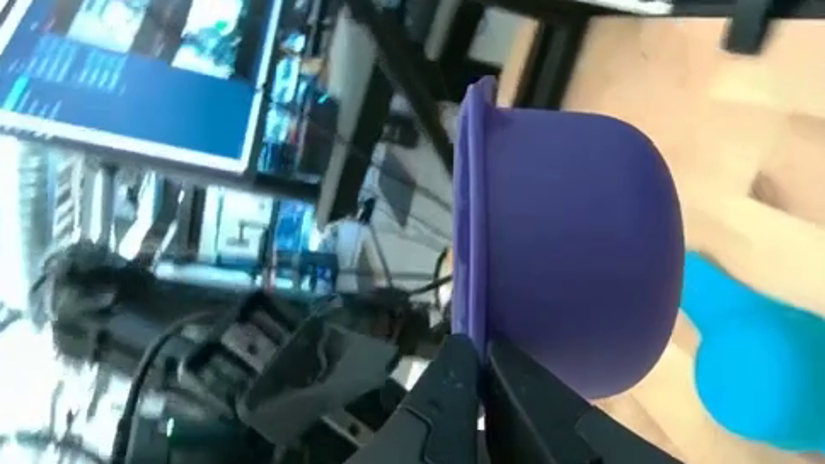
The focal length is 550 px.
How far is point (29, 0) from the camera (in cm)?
87.7
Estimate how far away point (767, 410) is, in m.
0.231
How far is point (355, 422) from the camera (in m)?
0.258
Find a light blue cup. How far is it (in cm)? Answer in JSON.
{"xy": [767, 371], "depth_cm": 23.2}
